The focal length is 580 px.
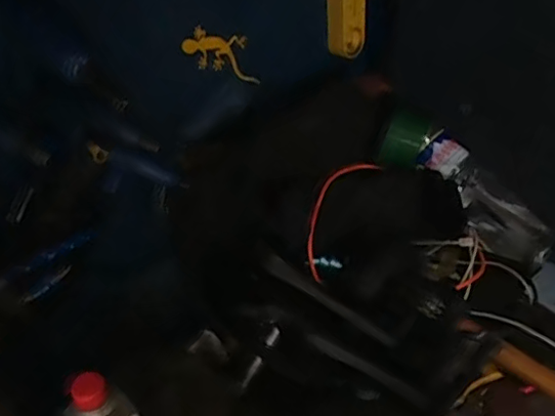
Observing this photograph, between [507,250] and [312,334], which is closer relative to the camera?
[312,334]

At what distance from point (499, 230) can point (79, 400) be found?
0.560 meters

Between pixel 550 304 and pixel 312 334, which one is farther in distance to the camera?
pixel 550 304

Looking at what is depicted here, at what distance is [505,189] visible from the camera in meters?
0.792

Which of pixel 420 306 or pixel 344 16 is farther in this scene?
pixel 344 16

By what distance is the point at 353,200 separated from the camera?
765mm

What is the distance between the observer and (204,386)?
2.202 feet

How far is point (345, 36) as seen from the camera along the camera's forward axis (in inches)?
28.87

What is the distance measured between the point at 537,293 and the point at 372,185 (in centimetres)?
24.5

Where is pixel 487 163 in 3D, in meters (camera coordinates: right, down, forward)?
(0.297, -0.063, 0.821)

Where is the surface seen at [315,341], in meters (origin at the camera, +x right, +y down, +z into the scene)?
(0.040, 0.138, 0.599)

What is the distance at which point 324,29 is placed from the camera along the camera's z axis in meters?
0.715

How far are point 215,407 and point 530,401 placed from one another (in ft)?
1.160

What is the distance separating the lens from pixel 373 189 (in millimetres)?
787

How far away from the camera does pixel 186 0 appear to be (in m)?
0.562

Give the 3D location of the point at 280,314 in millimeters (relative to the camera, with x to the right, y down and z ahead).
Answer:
(3, 112, 614)

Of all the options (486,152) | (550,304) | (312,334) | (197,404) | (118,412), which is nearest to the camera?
(118,412)

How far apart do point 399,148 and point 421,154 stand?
0.098ft

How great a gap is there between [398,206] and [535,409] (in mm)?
294

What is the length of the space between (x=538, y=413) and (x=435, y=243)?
23.8cm

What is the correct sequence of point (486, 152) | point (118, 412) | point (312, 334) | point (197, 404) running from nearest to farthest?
point (118, 412), point (312, 334), point (197, 404), point (486, 152)

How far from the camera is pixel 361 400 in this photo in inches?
23.77

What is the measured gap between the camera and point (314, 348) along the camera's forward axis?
60.5 cm
